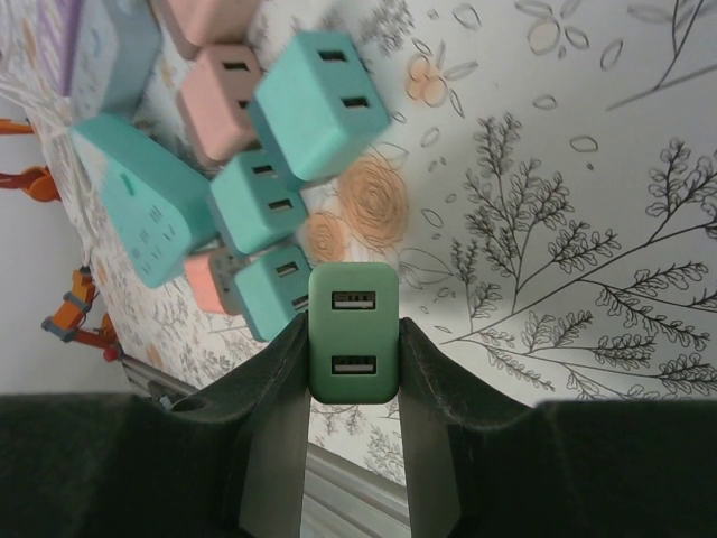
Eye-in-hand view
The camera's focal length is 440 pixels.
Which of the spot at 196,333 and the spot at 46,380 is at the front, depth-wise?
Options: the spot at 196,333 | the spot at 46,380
the spot at 196,333

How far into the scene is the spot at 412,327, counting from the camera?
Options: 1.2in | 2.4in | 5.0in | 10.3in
5.0in

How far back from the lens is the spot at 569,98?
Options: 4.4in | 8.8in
4.4in

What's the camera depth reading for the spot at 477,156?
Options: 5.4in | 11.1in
5.4in

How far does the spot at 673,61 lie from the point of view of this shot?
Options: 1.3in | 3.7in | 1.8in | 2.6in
3.7in

